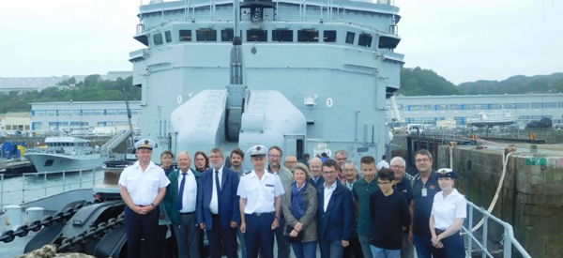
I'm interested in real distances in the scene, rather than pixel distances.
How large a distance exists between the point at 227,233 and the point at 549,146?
603 inches

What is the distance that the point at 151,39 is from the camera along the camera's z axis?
51.0 ft

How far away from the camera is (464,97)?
64438mm

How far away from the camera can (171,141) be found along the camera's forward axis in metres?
9.91

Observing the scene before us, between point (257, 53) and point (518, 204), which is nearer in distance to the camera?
point (518, 204)

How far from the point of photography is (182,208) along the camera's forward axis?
5.62m

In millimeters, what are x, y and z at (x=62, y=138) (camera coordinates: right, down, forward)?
(-17249, 739, 41438)

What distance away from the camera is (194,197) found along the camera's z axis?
568 centimetres

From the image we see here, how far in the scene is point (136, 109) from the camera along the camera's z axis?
55656 millimetres

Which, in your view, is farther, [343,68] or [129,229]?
[343,68]

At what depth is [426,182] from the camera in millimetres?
5074

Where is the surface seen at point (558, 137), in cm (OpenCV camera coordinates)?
(2087, 64, 3962)

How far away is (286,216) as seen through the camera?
5.20 m

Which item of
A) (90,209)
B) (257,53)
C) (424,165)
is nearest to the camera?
(424,165)

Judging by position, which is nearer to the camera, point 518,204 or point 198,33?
point 518,204

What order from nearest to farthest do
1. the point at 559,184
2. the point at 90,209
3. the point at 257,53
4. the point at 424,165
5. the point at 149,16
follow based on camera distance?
the point at 424,165 → the point at 90,209 → the point at 559,184 → the point at 257,53 → the point at 149,16

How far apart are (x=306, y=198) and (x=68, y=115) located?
6453 cm

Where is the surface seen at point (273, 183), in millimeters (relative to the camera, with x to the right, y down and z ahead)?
(-81, 552, 5336)

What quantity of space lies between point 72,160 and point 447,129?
102ft

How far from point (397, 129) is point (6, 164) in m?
32.9

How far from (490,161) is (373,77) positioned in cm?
374

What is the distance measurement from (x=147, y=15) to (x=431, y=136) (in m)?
20.4

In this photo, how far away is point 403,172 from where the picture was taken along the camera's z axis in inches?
207
